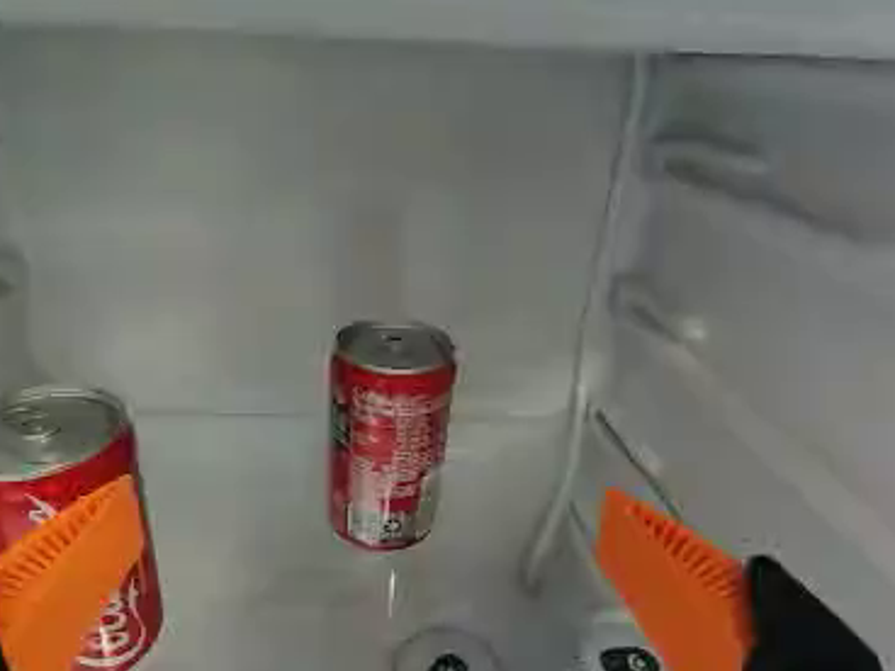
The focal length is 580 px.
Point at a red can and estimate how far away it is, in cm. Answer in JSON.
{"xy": [392, 370], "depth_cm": 24.3}
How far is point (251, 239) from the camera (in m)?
0.354
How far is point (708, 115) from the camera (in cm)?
29.6
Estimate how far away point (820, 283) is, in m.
0.227
